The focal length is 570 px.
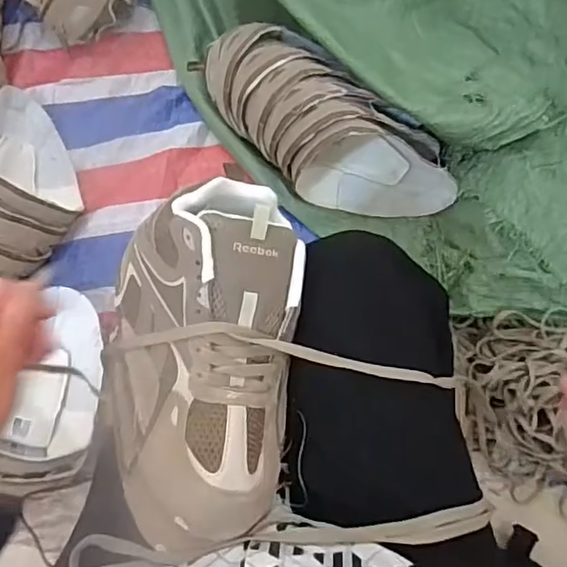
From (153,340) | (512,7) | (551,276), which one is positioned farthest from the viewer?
(512,7)

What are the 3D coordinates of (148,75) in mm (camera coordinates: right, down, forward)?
(-219, -337, 890)

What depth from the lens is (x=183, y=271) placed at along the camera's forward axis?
384 millimetres

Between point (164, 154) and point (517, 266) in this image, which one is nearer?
point (517, 266)

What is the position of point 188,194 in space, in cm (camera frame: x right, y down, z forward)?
(-7.4, -6.9, 43.4)

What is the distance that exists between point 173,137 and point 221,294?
55.2cm

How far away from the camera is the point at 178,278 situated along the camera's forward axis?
1.267 ft

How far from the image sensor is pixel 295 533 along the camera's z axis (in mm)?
398

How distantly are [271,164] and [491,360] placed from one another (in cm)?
40.1

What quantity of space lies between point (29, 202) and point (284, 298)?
1.569ft

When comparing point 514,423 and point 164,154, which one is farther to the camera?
point 164,154

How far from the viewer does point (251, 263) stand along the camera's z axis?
1.275 ft

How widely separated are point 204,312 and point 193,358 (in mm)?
31

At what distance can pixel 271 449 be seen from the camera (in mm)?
410

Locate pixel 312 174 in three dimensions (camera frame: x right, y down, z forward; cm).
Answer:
(4.2, -16.5, 84.4)

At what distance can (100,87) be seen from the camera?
0.883 metres

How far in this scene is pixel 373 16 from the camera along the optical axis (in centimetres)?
77.6

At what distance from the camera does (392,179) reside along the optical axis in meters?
0.830

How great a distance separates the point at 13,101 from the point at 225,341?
669mm

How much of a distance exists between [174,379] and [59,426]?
0.451 m

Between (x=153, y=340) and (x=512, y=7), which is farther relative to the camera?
(x=512, y=7)

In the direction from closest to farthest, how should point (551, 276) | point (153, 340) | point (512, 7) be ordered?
point (153, 340) → point (551, 276) → point (512, 7)

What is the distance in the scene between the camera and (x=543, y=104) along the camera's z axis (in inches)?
29.21
